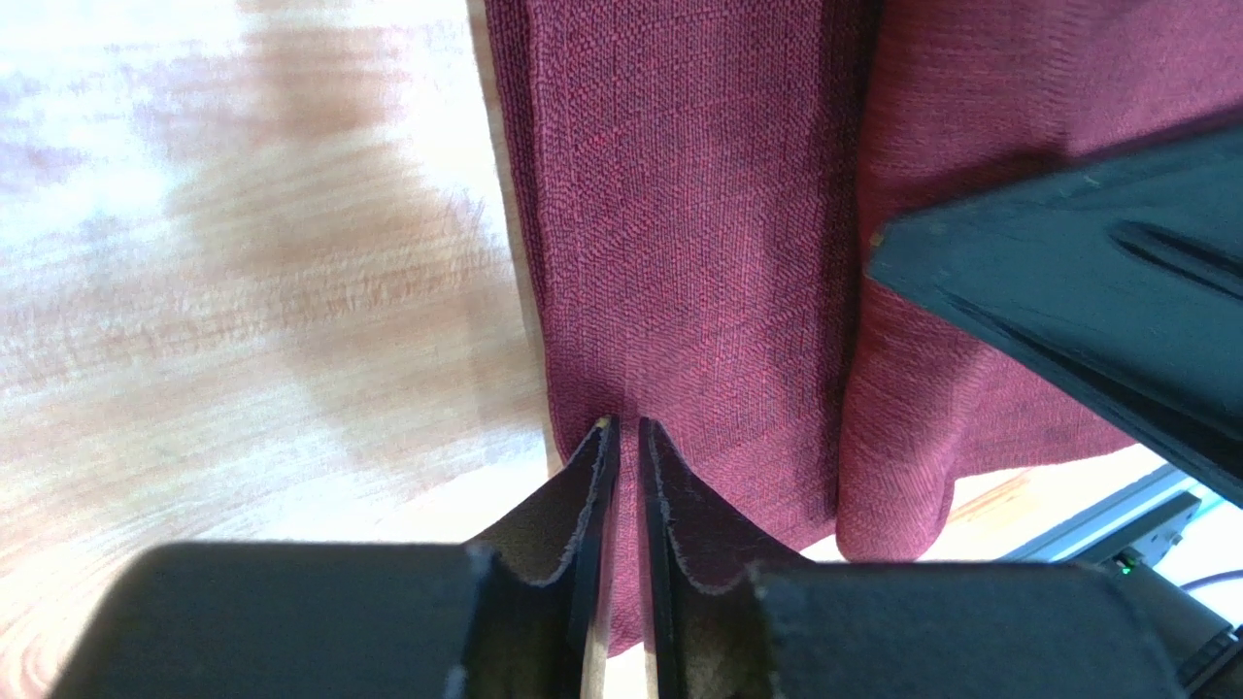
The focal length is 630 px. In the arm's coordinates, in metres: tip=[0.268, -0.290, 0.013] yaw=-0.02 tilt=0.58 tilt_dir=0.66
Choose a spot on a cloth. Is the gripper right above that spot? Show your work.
Cloth: at (684, 103)
Where the gripper would land: (624, 432)
Offset right in the image ≈ 0.010 m
Offset up in the image ≈ 0.074 m
Image right, in the arm's axes = (cos(yaw), sin(yaw)) = (cos(-0.02), sin(-0.02)) = (1.000, -0.020)
Image up, in the arm's axes = (-sin(yaw), cos(yaw)) = (0.020, 1.000)
Move = offset right × image right + offset up × image up = 0.010 × (1.000, -0.020) + 0.074 × (0.020, 1.000) = (0.011, 0.074) m
New position = tip + move = (0.268, -0.290) + (0.011, 0.074) = (0.279, -0.216) m
Length of the move = √(0.011² + 0.074²) = 0.075 m
Lined up (within 0.02 m)? 0.075 ≥ 0.02, so no
